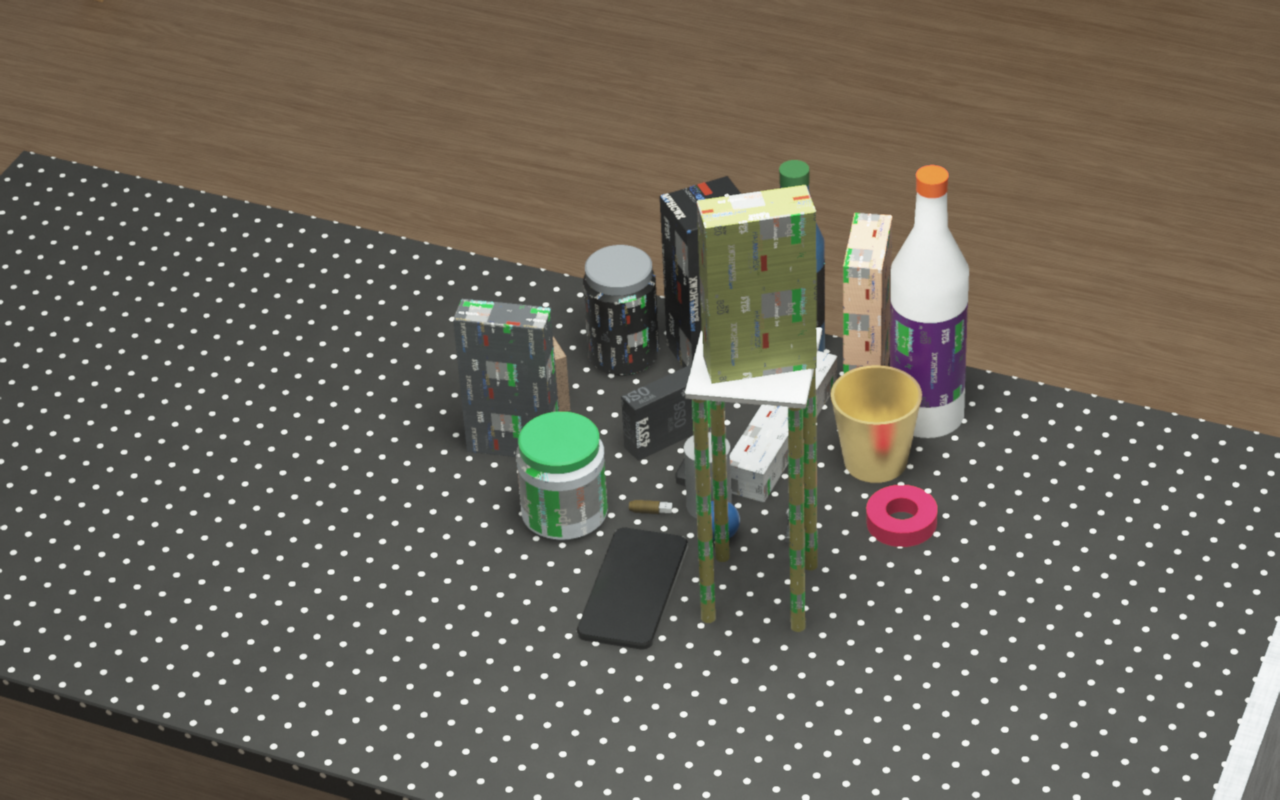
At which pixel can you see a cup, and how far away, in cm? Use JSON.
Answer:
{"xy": [876, 420], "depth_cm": 307.7}

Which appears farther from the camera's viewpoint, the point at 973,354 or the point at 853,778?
the point at 973,354

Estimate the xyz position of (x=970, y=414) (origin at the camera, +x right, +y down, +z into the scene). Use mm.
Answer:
(336, 15, 3119)

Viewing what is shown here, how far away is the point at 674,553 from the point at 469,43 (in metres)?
2.204

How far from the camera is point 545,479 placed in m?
2.948

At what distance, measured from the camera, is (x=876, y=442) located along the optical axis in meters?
3.000

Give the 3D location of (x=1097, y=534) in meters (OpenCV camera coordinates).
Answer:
(0.444, 0.131, 2.977)

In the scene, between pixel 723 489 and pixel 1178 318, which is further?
pixel 1178 318

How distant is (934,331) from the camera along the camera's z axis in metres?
3.005

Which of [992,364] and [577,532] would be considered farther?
[992,364]

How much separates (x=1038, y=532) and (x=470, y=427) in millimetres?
576

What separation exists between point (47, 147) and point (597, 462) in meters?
2.142

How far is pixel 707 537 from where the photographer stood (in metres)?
2.836

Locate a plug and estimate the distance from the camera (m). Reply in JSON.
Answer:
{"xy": [650, 507], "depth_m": 3.019}

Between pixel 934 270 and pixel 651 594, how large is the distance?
0.416 m

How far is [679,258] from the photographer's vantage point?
3.096m

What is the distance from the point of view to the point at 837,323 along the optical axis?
4435 mm

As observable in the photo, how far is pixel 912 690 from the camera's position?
9.283 ft

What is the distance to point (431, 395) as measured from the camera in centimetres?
317.8
